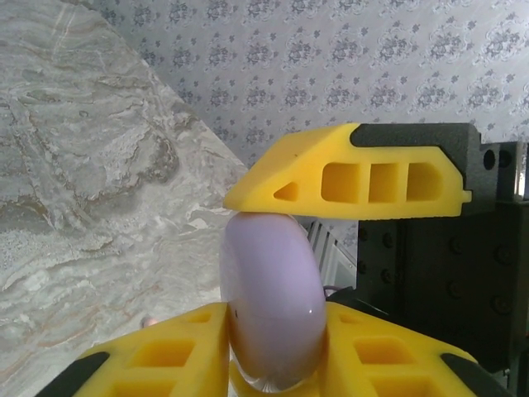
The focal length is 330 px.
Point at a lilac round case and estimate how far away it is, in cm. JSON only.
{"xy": [270, 284], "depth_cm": 7.2}
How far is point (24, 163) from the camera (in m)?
0.375
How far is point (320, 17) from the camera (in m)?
0.598
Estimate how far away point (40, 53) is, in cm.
47.9
